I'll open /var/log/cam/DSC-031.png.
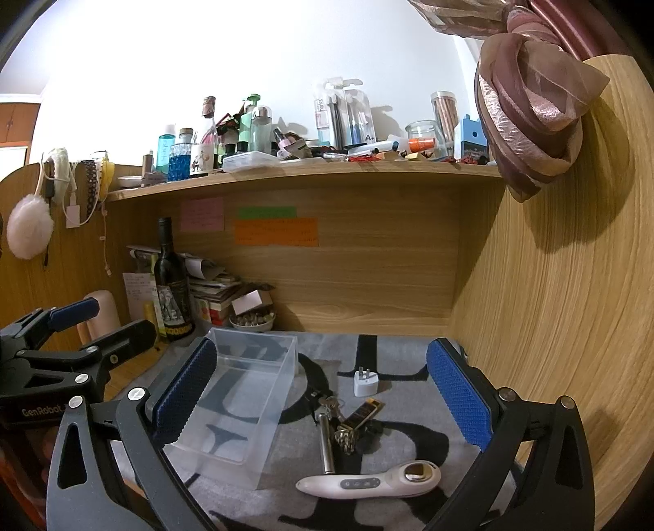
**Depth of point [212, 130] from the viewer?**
Around 37.5 cm

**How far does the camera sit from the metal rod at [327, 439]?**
Around 26.3 cm

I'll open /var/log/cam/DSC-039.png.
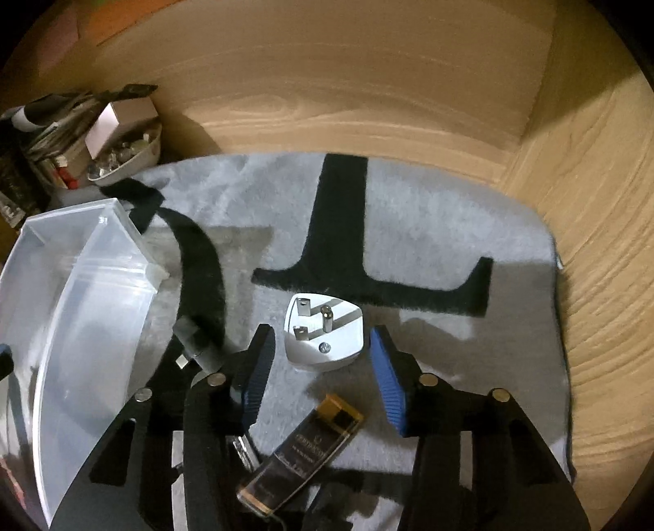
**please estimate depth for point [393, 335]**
Around 14.3 cm

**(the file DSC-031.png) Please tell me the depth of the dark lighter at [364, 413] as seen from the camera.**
Around 31.1 cm

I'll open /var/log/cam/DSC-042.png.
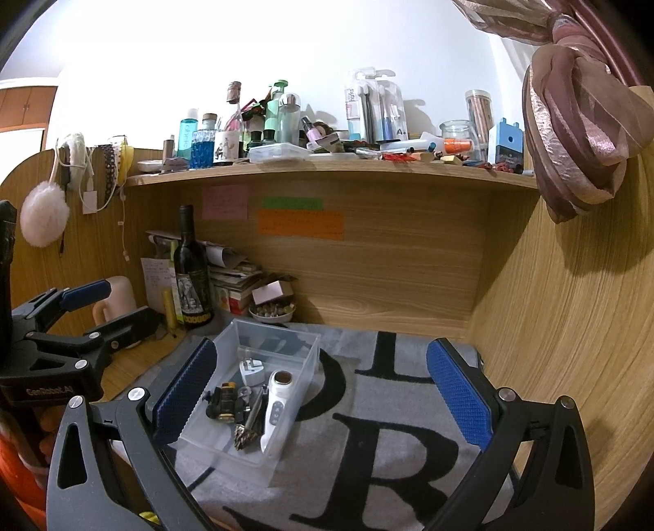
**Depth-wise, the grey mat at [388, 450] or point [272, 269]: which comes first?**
The grey mat at [388, 450]

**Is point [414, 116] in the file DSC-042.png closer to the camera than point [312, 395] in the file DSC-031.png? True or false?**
False

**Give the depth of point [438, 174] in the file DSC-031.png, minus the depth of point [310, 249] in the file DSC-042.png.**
-27.2 cm

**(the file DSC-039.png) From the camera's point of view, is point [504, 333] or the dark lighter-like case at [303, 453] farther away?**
Point [504, 333]

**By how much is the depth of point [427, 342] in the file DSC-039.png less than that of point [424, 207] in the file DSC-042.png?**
33.2 cm

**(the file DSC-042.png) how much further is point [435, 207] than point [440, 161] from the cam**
Around 19.6 cm

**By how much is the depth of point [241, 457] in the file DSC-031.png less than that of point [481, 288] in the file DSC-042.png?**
21.5 cm

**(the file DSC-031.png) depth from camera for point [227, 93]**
Around 51.4 cm

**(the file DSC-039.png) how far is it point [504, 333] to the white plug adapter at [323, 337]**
Around 13.0 cm

